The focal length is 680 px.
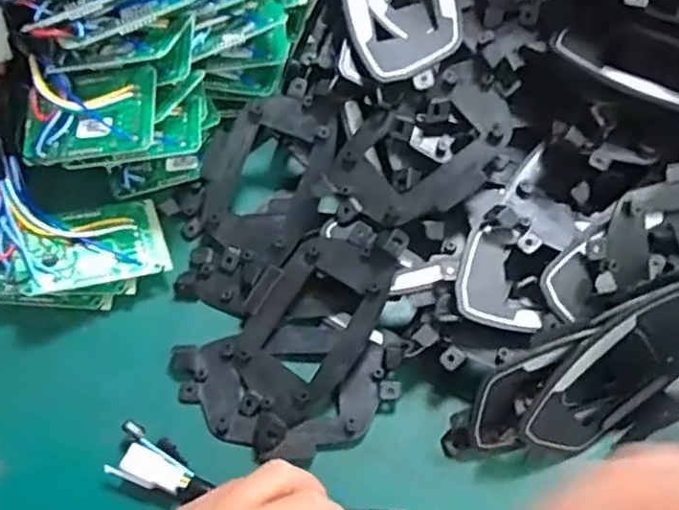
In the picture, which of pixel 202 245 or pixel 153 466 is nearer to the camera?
pixel 153 466

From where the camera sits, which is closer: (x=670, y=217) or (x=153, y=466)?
(x=153, y=466)

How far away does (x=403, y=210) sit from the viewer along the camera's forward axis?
1.212 feet

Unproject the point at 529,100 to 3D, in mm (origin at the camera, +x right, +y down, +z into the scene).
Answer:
(106, -87, 395)

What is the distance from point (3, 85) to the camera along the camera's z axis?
1.316 feet

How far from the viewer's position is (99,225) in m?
0.385

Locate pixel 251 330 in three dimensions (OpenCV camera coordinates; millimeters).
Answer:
(-49, 42, 373)

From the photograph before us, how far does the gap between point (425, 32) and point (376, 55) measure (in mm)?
32

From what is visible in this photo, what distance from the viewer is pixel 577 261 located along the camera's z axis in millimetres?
346

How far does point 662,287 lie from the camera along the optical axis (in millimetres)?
326

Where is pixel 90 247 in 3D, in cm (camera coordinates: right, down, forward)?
(-13.9, -0.4, 37.4)

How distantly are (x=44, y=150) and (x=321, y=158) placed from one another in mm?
151

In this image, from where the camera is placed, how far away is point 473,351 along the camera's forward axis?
352 millimetres

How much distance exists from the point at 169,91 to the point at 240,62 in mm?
56

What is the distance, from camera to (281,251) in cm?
38.8

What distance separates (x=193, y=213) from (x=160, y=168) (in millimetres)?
38

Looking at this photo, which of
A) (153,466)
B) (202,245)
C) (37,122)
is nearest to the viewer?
(153,466)

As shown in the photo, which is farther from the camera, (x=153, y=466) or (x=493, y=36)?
(x=493, y=36)

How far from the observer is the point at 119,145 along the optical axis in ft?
1.150

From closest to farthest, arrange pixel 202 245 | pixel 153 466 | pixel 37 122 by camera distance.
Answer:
pixel 153 466
pixel 37 122
pixel 202 245

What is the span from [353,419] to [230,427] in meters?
0.066

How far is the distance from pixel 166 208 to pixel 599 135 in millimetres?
244

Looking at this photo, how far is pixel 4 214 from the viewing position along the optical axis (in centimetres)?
37.5
